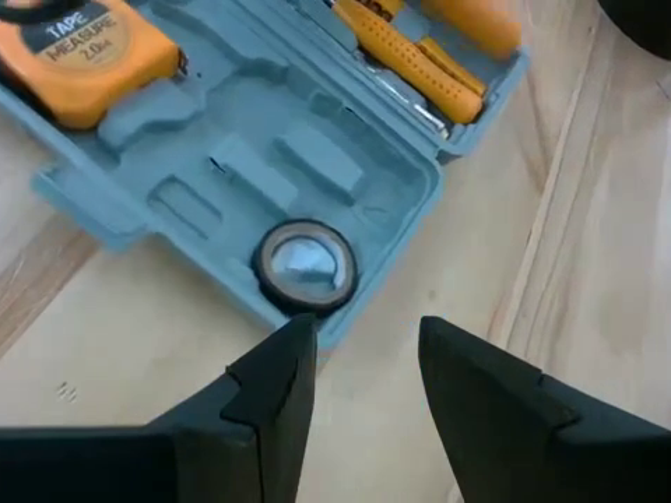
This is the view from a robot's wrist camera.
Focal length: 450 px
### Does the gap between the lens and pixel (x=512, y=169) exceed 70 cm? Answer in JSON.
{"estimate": false}

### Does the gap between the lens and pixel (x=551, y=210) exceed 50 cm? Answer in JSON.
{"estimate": false}

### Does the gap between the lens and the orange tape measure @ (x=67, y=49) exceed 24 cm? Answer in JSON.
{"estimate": false}

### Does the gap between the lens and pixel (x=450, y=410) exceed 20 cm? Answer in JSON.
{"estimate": false}

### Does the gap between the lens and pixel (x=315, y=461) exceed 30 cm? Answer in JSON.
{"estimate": false}

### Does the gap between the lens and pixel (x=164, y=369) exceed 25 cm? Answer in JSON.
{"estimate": false}

